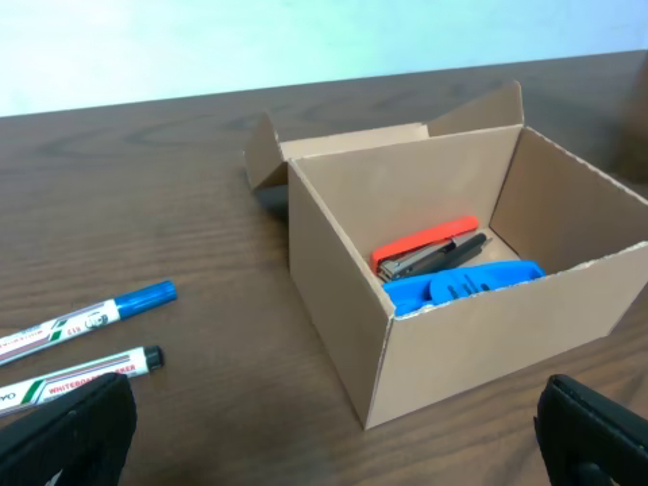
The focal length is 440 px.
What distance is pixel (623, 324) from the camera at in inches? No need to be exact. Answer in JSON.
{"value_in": 12}
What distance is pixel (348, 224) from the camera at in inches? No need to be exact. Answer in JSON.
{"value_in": 13}
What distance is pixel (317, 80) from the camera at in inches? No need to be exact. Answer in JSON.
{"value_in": 25}
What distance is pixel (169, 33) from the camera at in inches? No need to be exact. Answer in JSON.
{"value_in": 21}
